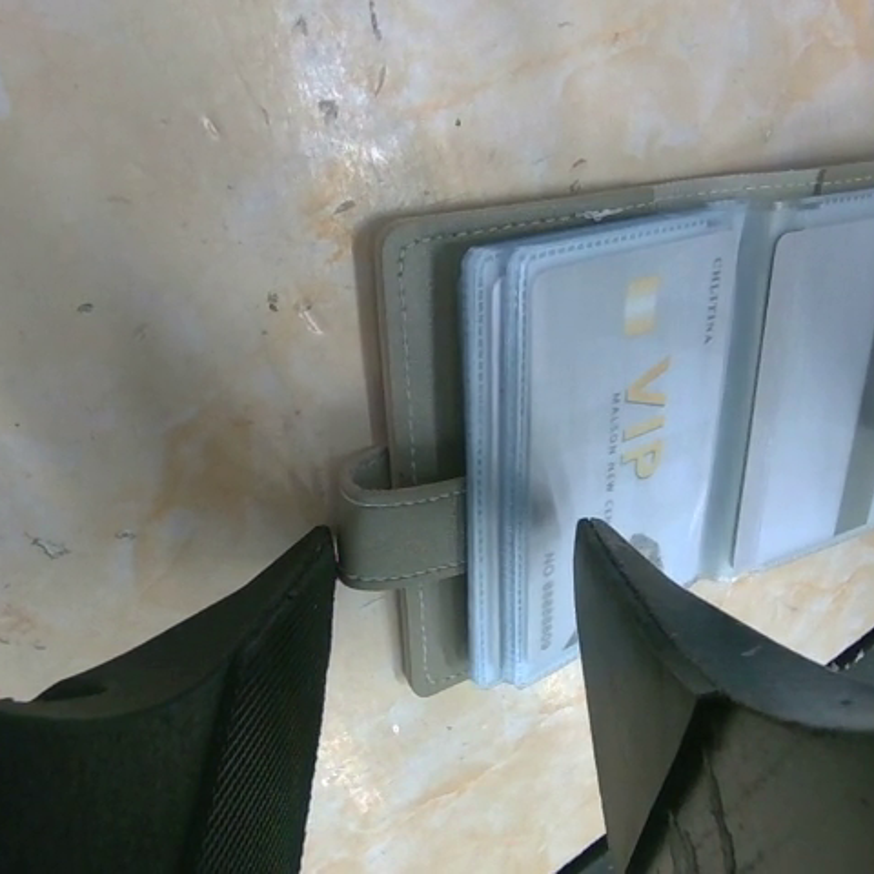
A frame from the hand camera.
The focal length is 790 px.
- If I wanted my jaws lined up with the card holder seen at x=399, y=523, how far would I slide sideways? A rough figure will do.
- 11 mm to the left
